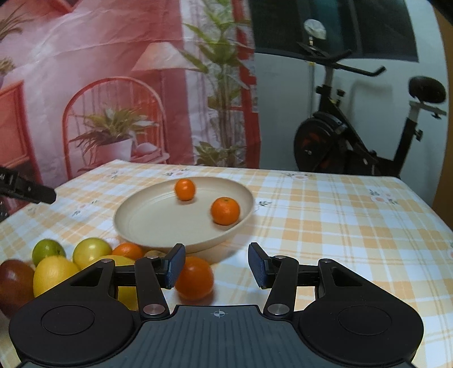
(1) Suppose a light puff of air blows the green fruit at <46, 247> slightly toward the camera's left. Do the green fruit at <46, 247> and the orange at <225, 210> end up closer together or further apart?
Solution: further apart
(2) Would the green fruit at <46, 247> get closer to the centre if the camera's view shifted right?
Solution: no
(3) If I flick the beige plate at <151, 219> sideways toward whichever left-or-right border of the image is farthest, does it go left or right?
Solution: right
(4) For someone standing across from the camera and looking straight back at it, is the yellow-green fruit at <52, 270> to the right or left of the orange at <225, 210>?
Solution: right
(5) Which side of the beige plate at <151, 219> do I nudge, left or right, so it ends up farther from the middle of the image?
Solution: right
